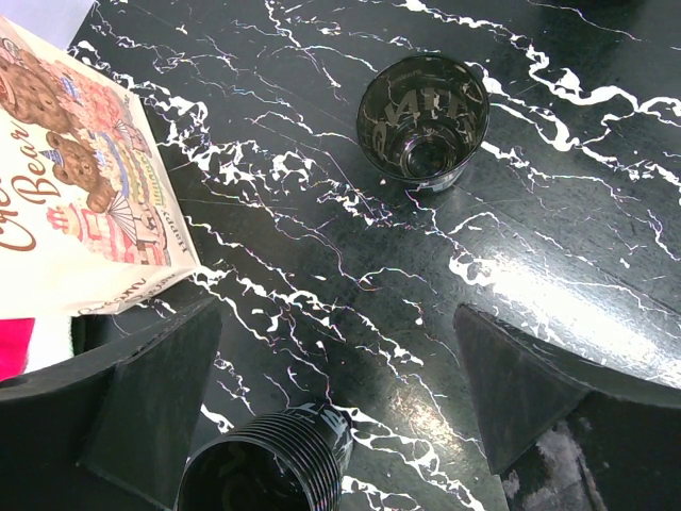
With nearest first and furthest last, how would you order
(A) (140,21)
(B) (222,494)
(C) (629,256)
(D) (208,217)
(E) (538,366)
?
(E) (538,366) → (B) (222,494) → (C) (629,256) → (D) (208,217) → (A) (140,21)

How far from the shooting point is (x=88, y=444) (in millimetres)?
73

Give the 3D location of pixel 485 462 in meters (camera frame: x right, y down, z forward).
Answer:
(0.115, 0.163, 0.330)

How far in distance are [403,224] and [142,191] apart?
235mm

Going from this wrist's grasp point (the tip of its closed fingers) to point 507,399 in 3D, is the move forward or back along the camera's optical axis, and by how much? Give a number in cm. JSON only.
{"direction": "back", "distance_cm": 4.5}

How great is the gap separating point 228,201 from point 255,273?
0.255 feet

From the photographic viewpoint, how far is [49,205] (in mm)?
269

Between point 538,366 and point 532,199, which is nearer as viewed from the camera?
point 538,366

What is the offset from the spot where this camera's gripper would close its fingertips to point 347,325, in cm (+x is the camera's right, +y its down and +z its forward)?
(0.7, 3.9, 21.9)

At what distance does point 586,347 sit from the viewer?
12.55 inches

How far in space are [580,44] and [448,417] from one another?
327 mm

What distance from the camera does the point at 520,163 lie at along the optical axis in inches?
13.50

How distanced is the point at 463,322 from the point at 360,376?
234 millimetres

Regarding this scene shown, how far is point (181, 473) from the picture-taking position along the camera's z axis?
4.60 inches

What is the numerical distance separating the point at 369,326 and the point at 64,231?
0.786 feet

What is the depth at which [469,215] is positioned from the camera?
350 millimetres

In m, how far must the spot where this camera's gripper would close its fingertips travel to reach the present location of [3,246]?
0.206

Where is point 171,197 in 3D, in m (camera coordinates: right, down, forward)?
(-0.170, -0.062, 0.414)

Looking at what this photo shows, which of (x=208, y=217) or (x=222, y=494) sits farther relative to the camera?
(x=208, y=217)

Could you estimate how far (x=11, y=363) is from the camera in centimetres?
39.6

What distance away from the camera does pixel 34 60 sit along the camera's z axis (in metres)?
0.319

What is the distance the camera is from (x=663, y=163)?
316 mm

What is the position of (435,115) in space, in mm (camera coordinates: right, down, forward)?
(78, -119, 343)

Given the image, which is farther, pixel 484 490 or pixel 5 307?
pixel 484 490

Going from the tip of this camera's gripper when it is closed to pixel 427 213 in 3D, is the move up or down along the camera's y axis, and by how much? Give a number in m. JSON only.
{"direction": "up", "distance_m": 0.059}

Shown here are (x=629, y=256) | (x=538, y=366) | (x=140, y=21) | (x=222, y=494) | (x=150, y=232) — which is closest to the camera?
(x=538, y=366)

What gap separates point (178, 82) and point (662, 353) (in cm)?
50.4
